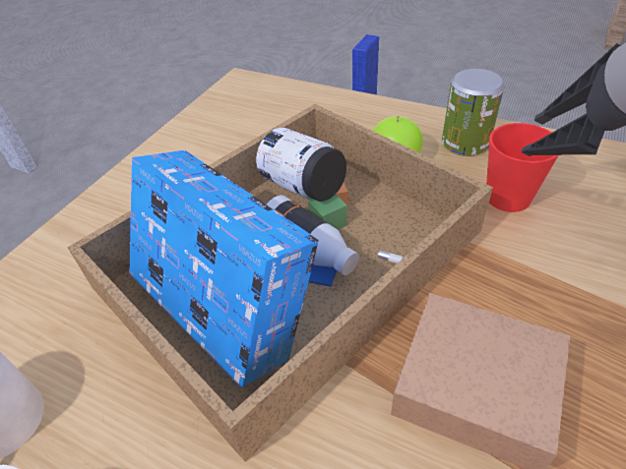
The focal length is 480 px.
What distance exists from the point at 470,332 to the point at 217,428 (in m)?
0.260

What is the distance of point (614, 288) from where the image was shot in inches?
21.85

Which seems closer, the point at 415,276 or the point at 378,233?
the point at 415,276

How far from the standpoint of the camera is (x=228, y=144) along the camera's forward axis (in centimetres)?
80.2

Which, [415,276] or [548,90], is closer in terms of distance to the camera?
[415,276]

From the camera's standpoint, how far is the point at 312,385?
47.0 centimetres

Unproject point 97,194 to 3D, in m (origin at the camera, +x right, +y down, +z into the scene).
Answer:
(-0.325, -0.061, 0.728)

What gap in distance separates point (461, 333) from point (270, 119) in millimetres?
530

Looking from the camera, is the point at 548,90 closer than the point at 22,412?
No

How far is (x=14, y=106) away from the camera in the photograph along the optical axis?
226.2 cm

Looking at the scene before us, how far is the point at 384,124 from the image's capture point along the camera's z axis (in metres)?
0.694

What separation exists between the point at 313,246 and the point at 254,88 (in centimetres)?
58.4

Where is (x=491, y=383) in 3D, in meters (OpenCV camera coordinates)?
(0.160, 0.134, 0.431)

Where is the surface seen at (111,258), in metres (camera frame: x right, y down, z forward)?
(-0.245, 0.029, 0.585)

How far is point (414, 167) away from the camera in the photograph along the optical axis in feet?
2.094

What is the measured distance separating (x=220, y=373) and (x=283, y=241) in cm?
17.7

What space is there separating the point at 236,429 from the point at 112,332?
232 mm

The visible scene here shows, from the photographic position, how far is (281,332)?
18.48 inches

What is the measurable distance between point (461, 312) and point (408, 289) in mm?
68

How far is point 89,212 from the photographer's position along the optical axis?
699 mm

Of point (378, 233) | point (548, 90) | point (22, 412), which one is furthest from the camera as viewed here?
point (548, 90)

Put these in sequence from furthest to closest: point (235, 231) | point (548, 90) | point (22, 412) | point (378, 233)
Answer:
1. point (548, 90)
2. point (378, 233)
3. point (22, 412)
4. point (235, 231)

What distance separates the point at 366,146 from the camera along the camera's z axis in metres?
0.684
